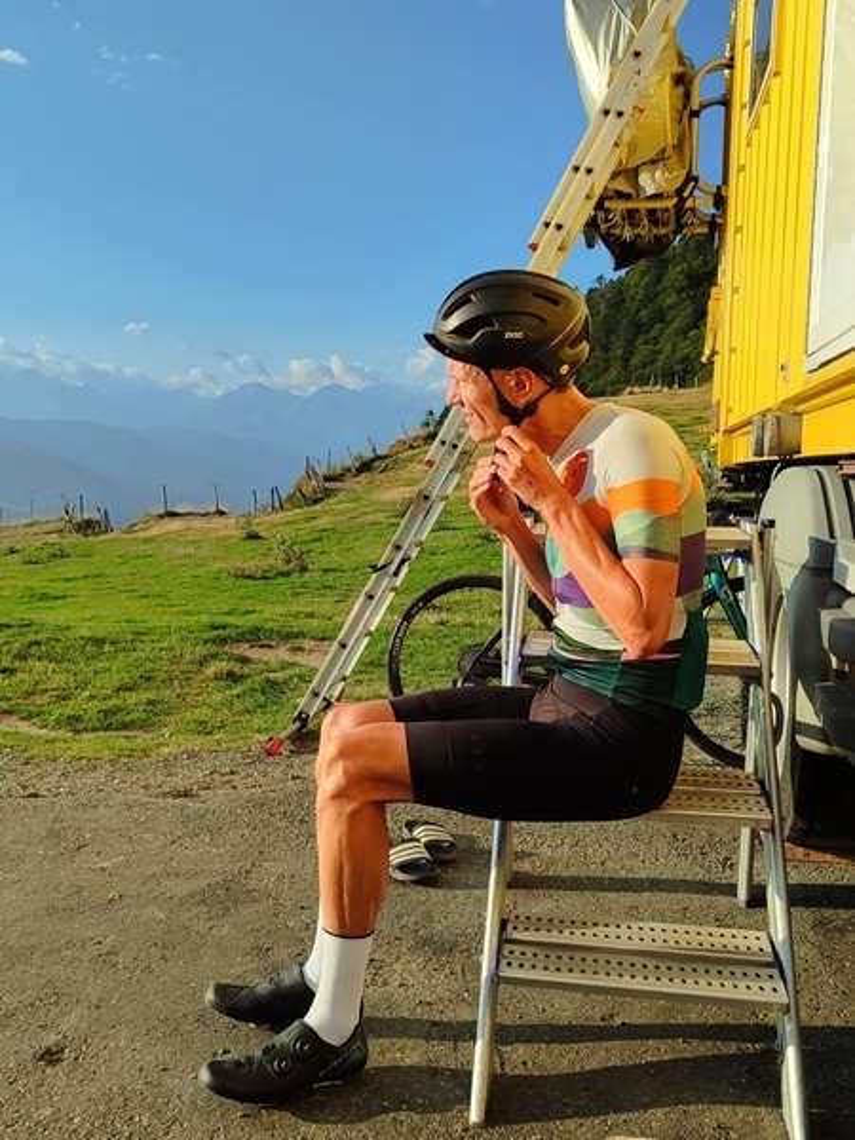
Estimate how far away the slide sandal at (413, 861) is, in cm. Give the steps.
Edges: (388, 866), (438, 866)
Actual size ≈ 20.4 cm
Apparent size = 438 - 388 = 50 px
Focal length ≈ 1020 px
Distance = focal length · actual size / apparent size = 1020 · 20.4 / 50 = 416.2 cm
